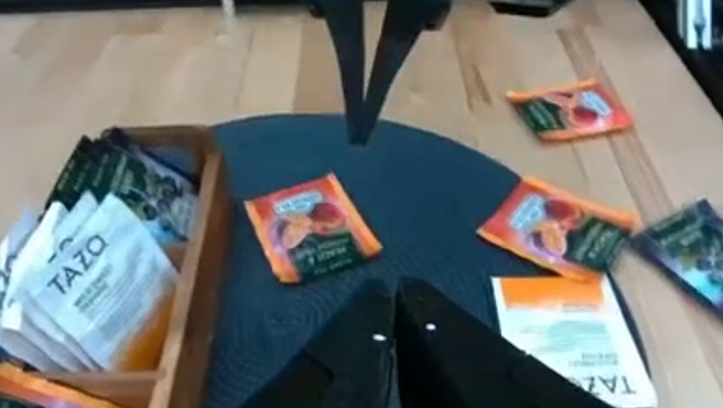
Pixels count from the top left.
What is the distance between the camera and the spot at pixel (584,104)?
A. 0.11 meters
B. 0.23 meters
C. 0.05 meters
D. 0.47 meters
D. 0.47 meters
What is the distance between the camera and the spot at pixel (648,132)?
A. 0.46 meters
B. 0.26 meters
A. 0.46 meters
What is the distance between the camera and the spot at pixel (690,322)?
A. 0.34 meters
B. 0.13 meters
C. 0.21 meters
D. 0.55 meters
A. 0.34 meters
